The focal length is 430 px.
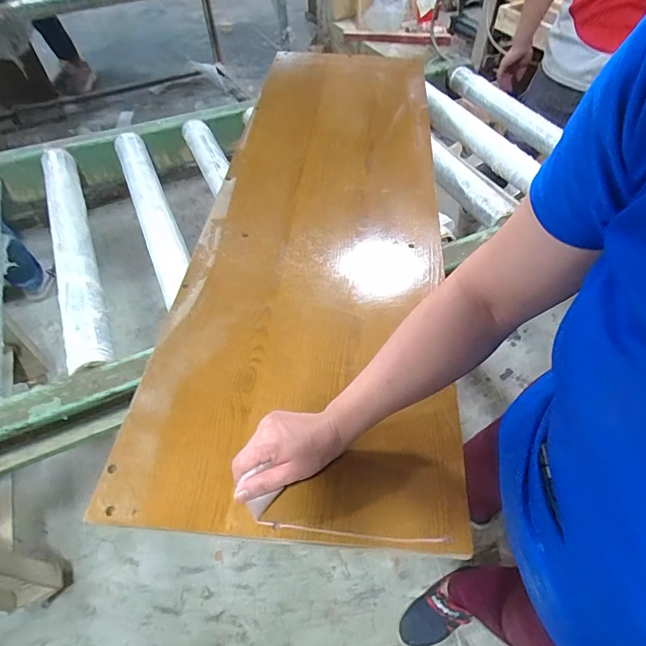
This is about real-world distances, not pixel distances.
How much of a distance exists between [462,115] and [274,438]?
0.936 meters

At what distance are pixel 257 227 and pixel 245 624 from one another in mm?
927

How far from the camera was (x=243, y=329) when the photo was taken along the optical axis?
1.927 ft

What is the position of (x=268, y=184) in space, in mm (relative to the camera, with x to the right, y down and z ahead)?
(-101, -260, 799)

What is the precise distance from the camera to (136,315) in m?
1.558

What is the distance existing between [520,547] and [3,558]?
0.932 metres

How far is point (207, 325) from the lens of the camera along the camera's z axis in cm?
59.3

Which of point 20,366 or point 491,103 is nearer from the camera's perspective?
point 491,103

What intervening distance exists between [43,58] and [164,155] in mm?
1713

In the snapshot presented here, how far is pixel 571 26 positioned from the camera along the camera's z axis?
1.028 meters

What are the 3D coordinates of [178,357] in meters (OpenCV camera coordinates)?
(-0.187, 0.044, 0.566)

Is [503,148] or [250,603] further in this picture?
[250,603]

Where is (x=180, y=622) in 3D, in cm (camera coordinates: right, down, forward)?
(-33.4, 70.3, 102.6)

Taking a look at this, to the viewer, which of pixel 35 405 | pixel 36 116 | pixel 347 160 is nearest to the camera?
pixel 35 405

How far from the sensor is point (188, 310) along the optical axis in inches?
24.11

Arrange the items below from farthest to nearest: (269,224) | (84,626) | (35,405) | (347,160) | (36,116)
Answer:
1. (36,116)
2. (84,626)
3. (347,160)
4. (269,224)
5. (35,405)

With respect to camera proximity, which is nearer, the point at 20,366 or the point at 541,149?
the point at 541,149

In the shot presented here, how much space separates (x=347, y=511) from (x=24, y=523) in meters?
1.096

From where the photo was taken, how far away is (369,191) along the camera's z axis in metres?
0.770

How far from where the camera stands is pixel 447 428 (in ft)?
1.621

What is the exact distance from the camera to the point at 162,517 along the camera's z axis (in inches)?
17.62

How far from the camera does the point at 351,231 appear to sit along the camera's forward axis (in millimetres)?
696

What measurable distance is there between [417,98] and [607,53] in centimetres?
45.9
